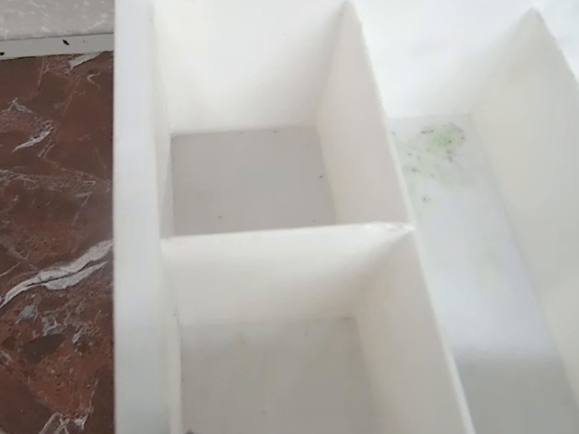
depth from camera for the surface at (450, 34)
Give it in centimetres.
21.6

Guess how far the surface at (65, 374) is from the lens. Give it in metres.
0.348

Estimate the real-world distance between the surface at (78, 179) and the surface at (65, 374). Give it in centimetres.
13.3

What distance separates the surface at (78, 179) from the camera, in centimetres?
40.3

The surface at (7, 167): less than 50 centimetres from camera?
yes

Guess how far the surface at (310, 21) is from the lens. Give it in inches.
7.6

